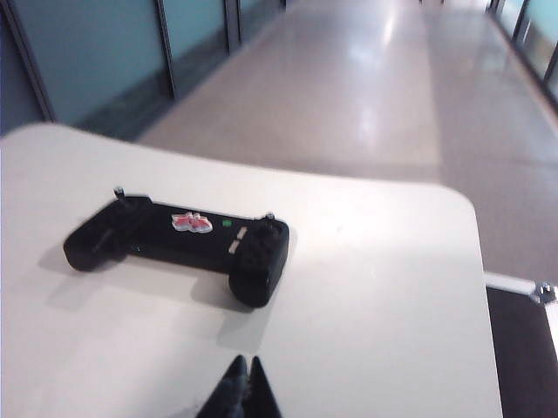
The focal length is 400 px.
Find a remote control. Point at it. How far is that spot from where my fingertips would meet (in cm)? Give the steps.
Where the fingertips would meet: pixel (246, 361), depth: about 9.6 cm
Remote control: pixel (242, 248), depth: about 39.0 cm
Ahead = object depth - fingertip depth = 39.0 - 9.6 = 29.4 cm
Right of the fingertips: about -3.2 cm
Down from the fingertips: about 0.3 cm
Total distance = sqrt(ahead^2 + right^2 + down^2) = sqrt(29.4^2 + (-3.2)^2 + 0.3^2) = 29.6 cm
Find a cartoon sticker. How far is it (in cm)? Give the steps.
Position in the image: (193, 222)
Edge pixels: (171, 220), (211, 223)
Apparent span = sqrt((211 - 171)^2 + (223 - 220)^2) = 40 px
Actual span: about 4.5 cm
Depth = focal length * actual span / apparent span = 400 * 4.5 / 40 = 45.0 cm
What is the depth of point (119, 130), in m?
2.007
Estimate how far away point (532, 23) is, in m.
3.080
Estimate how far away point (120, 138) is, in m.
2.013
